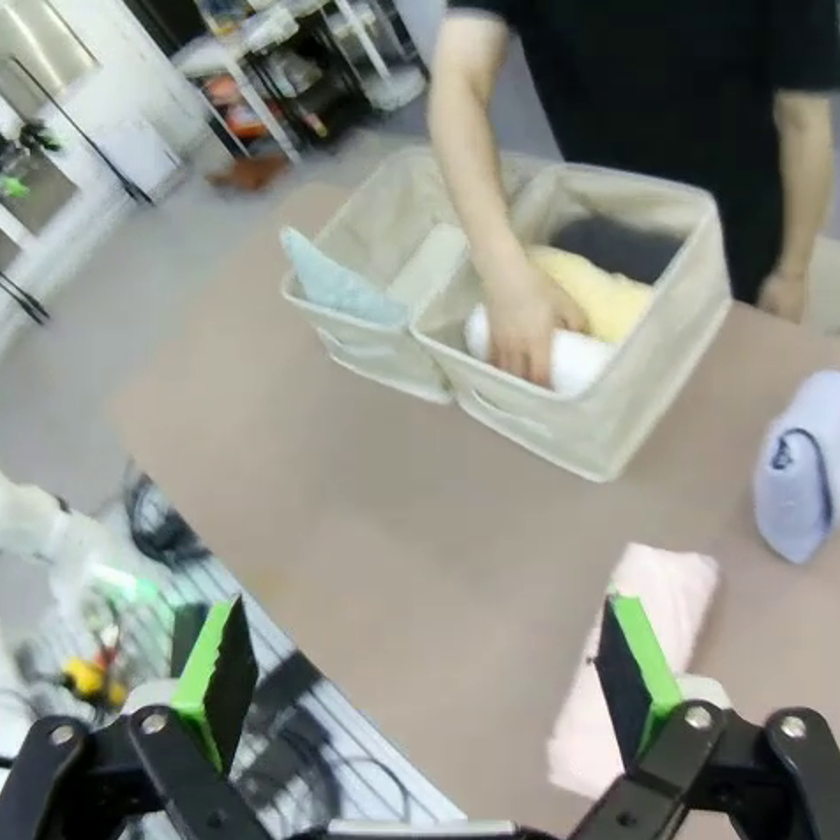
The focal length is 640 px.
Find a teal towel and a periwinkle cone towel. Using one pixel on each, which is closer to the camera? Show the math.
Teal towel: pixel (330, 286), depth ≈ 72.0 cm
Periwinkle cone towel: pixel (805, 468), depth ≈ 37.8 cm
Depths: 37.8 < 72.0
Answer: periwinkle cone towel
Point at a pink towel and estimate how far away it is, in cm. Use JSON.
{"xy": [676, 583], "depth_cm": 47.6}
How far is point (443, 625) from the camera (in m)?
0.614
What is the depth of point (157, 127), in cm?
369.1
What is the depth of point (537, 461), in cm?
66.0
